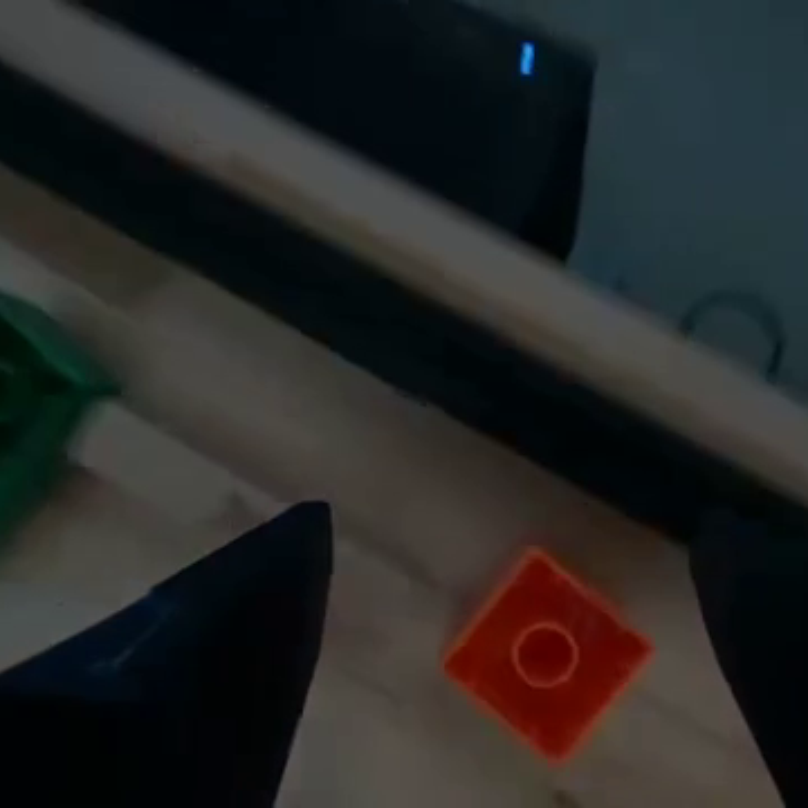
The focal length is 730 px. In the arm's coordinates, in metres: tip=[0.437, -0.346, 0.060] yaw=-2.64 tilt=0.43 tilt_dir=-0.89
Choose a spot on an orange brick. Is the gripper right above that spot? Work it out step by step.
Orange brick: pixel (546, 654)
Where the gripper would land: (518, 506)
Offset right in the picture ~ 0.005 m
Offset up in the picture ~ -0.028 m
Picture right, in the arm's axes = (cos(yaw), sin(yaw)) = (cos(-2.64), sin(-2.64)) = (-0.877, -0.481)
Picture up, in the arm's axes = (-sin(yaw), cos(yaw)) = (0.481, -0.877)
Move = offset right * picture right + offset up * picture up = 0.005 * (-0.877, -0.481) + (-0.028) * (0.481, -0.877) = (-0.018, 0.022) m
New position = tip + move = (0.437, -0.346) + (-0.018, 0.022) = (0.419, -0.324) m
Distance to move = sqrt((-0.018)**2 + 0.022**2) = 0.028 m
Lined up (within 0.02 m)? 0.028 >= 0.02, so no
